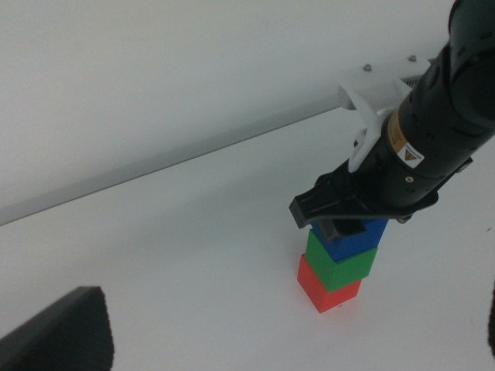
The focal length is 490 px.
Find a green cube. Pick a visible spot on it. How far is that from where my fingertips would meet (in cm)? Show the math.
Where the fingertips would meet: at (299, 313), depth ≈ 11.9 cm
Green cube: at (339, 273), depth ≈ 47.5 cm
Ahead = object depth − fingertip depth = 47.5 − 11.9 = 35.6 cm
Right of the fingertips ≈ 5.0 cm
Down from the fingertips ≈ 4.7 cm
Total distance = √(ahead² + right² + down²) = √(35.6² + 5.0² + 4.7²) = 36.3 cm
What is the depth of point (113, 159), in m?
0.678
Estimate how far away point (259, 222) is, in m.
0.614
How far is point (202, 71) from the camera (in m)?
0.653
